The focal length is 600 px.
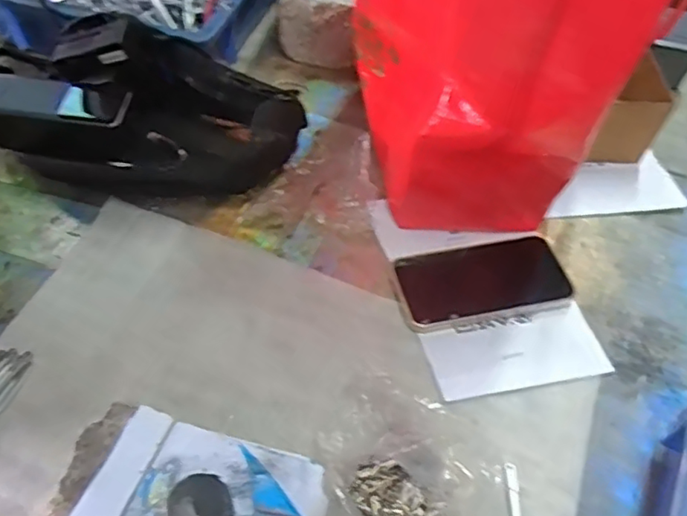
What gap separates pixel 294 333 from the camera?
474 millimetres

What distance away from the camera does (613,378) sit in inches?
18.40

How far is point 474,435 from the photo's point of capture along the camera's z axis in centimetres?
42.8

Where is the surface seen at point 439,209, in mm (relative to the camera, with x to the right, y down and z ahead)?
(84, -41, 539)

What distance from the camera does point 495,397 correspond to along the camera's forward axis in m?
0.451

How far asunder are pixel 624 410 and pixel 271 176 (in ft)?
1.175

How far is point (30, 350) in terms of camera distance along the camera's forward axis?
43.7cm

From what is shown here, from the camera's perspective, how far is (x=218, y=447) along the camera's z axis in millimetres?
369

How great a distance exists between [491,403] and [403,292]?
0.114m

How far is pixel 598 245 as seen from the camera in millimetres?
552

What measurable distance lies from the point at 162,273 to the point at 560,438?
334 mm

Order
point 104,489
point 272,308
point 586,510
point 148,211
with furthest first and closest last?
point 148,211, point 272,308, point 586,510, point 104,489

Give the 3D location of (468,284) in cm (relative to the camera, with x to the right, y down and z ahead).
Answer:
(10.7, 2.4, 51.8)

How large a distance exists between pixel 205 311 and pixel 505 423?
0.246m

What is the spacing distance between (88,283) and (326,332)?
0.196 metres

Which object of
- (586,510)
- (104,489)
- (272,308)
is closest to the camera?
(104,489)

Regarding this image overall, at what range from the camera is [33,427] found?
1.332 ft

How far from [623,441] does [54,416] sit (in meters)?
0.413

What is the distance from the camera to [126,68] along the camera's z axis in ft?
1.820

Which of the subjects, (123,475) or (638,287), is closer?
(123,475)

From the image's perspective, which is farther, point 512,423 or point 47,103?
point 47,103

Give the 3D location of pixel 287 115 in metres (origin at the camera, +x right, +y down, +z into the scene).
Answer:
(-0.054, -0.132, 0.570)

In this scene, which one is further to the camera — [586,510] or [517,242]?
[517,242]
